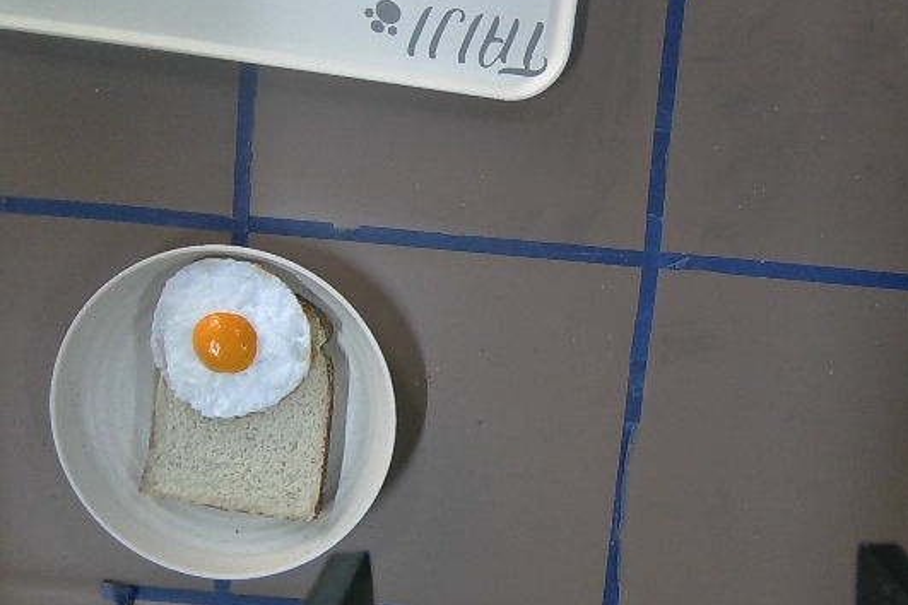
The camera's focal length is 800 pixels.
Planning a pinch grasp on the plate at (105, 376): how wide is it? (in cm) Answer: about 19.5 cm
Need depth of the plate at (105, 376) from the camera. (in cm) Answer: about 46.8 cm
